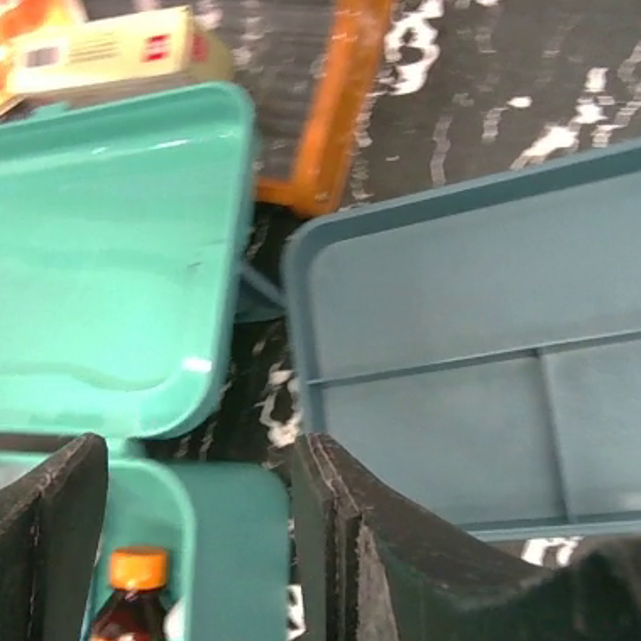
To push the orange cap at x=137, y=567 off the nearer of the photo's left and right edges, which side of it do I poke, right or left? right
To protect a centred gripper from the orange cap at x=137, y=567, on which side should a bumper pad go, right or left? left
